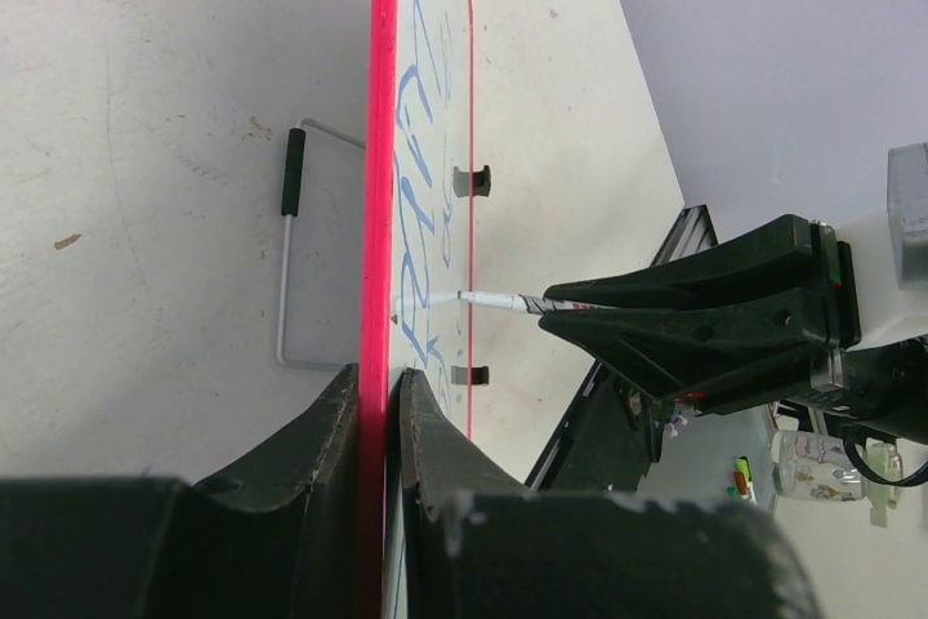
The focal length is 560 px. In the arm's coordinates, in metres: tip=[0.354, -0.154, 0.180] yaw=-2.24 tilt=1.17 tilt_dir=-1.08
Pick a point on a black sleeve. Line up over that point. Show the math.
Black sleeve: pixel (294, 174)
Spot straight below the gripper: (151, 378)
Error right in the picture ≈ 0.076 m
Error up in the picture ≈ 0.125 m
Picture right, in the arm's axes = (cos(yaw), sin(yaw)) = (cos(-2.24), sin(-2.24)) = (-0.620, -0.784)
Picture up, in the arm's axes = (-sin(yaw), cos(yaw)) = (0.784, -0.620)
Move = error right × picture right + error up × picture up = 0.076 × (-0.620, -0.784) + 0.125 × (0.784, -0.620) = (0.051, -0.137) m
New position = tip + move = (0.354, -0.154) + (0.051, -0.137) = (0.405, -0.291) m
Distance to move = √(0.051² + (-0.137)²) = 0.146 m
Lined up to begin with (within 0.02 m)? 0.146 ≥ 0.02, so no
